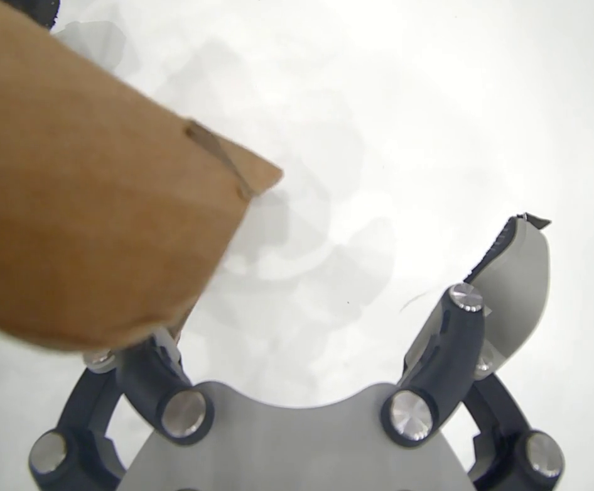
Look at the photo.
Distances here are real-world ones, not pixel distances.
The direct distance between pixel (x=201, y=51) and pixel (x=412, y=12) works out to 0.139 m.
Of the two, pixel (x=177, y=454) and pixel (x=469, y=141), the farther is pixel (x=469, y=141).
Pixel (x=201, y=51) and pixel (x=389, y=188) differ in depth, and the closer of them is pixel (x=201, y=51).
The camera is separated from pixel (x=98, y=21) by 0.151 m.
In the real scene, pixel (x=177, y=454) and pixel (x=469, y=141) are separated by 0.227 m, point to point.
